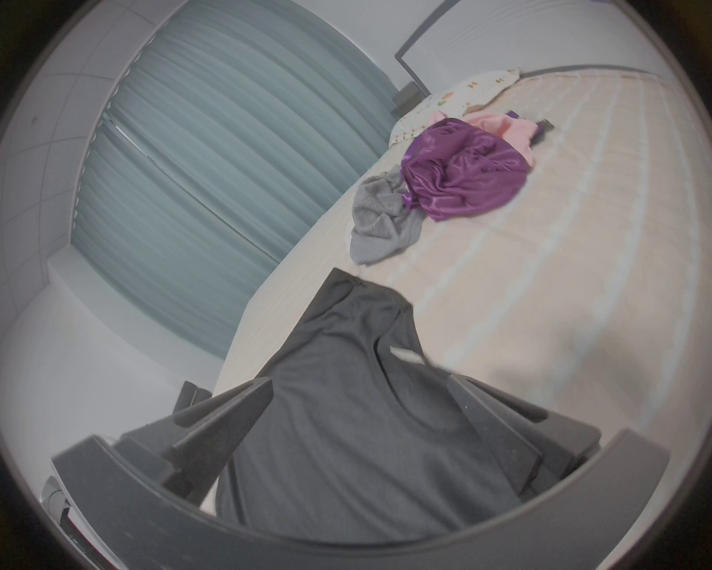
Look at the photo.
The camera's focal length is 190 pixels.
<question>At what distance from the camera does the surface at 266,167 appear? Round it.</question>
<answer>123 cm.</answer>
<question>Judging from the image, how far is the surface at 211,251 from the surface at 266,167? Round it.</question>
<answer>88 cm.</answer>
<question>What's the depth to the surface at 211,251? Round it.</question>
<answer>146 cm.</answer>
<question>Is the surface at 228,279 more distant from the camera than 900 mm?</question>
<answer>Yes.</answer>
